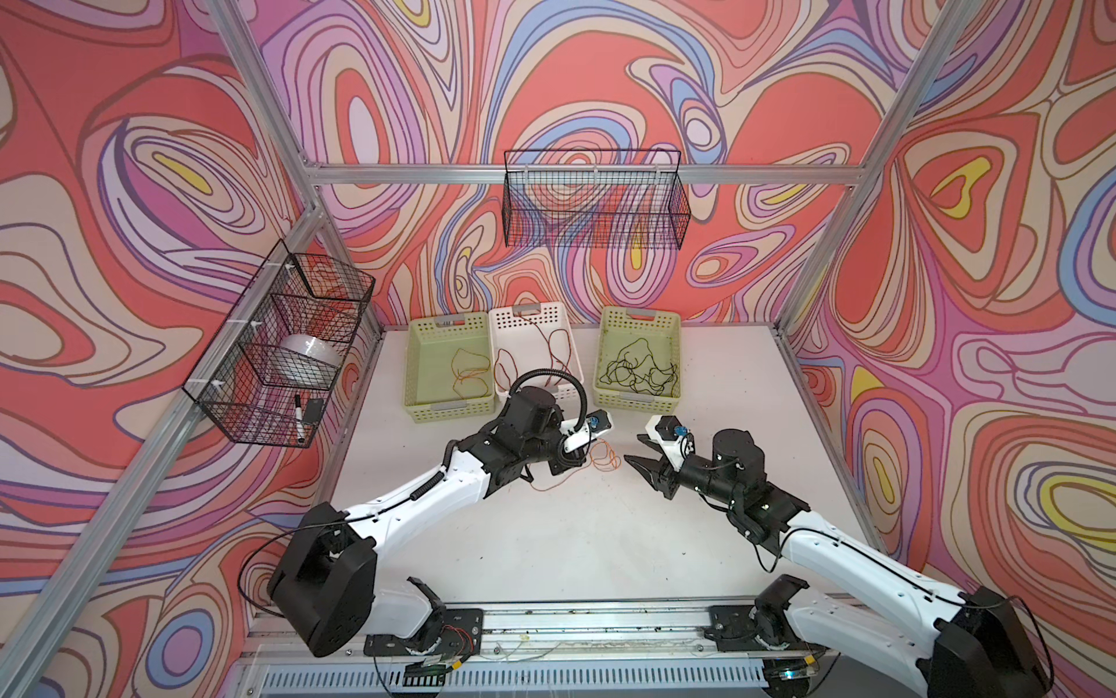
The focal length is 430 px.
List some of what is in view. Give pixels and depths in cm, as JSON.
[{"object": "orange cable", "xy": [472, 377], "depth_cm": 109.7}]
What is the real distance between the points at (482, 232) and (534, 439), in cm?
60.8
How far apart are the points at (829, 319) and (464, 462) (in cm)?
99.3
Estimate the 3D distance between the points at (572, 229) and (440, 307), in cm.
44.4
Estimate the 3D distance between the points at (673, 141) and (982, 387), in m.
0.715
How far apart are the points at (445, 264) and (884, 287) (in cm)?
101.7
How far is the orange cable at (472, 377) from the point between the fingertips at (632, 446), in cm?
49.4
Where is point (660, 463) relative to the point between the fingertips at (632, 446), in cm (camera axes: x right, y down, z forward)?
3.1, 1.4, -8.2
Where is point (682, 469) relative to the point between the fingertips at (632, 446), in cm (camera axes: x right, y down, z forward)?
6.6, 2.2, -8.7
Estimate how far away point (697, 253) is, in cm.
111.9
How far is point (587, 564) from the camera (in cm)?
83.0
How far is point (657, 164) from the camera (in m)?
0.932
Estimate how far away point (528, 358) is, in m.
1.168
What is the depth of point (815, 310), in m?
1.143
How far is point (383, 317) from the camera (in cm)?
124.0
